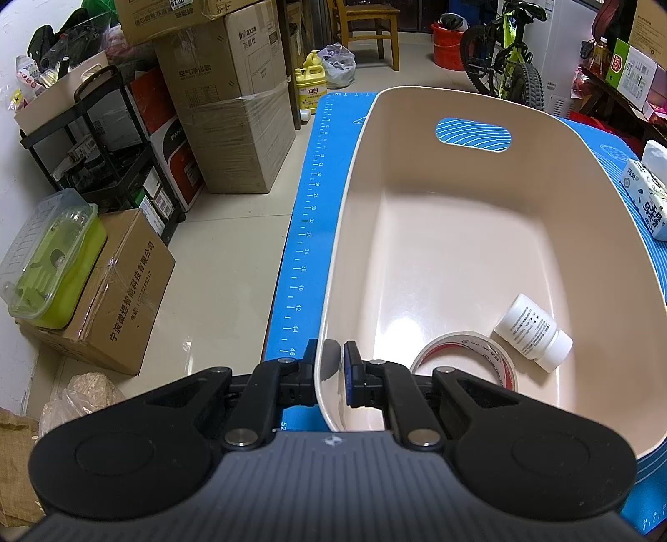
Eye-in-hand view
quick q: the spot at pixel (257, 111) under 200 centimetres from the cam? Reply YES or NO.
YES
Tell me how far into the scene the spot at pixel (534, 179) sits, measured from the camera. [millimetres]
approx. 269 millimetres
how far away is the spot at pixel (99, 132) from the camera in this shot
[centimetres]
approx. 69.4 centimetres
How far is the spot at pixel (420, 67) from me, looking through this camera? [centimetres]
approx. 170.1 centimetres
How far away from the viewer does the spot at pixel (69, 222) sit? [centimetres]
approx. 55.3 centimetres
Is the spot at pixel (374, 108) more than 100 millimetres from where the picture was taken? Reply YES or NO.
YES
